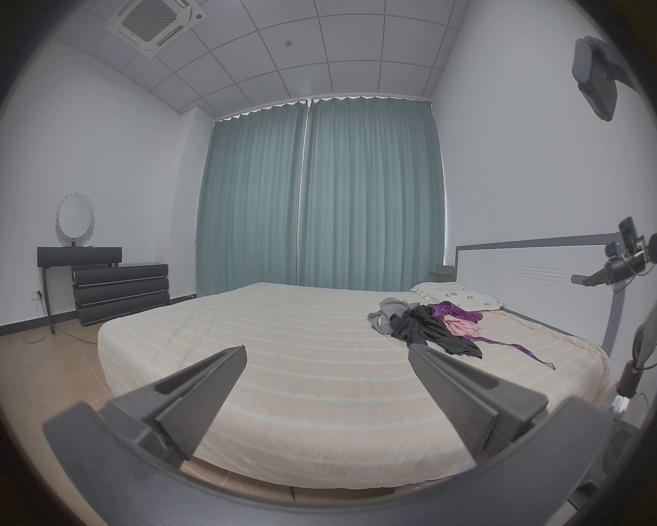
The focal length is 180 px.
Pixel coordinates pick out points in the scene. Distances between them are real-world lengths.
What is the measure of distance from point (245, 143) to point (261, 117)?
47.5 centimetres

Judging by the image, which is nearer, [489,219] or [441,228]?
[489,219]

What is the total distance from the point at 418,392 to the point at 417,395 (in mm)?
10

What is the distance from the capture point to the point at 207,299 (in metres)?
1.003

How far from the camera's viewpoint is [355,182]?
6.229ft

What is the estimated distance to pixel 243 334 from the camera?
61.0 cm

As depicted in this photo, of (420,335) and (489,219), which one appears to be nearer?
(420,335)

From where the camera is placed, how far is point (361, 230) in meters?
1.913

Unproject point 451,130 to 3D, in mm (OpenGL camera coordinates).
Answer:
(1333, 1422, -1384)

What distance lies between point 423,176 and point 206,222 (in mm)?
2922

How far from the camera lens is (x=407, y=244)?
1864 mm

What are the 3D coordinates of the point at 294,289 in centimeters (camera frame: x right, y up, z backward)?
(-29.2, -23.0, -153.8)

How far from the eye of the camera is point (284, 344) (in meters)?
0.568

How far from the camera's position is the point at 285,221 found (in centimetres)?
203.0

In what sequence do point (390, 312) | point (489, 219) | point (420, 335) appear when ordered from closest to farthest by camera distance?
point (420, 335) → point (390, 312) → point (489, 219)

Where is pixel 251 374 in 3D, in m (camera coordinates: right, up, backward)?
(-0.198, -0.289, -0.393)

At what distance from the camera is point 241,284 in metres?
2.146

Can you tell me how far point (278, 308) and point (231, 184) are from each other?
2066 millimetres

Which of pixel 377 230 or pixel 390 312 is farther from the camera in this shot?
pixel 377 230

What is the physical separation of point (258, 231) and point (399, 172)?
6.010 ft

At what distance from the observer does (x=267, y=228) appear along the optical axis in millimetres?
2068

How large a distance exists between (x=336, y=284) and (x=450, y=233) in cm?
138.2

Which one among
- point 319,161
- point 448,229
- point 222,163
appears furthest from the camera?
point 222,163
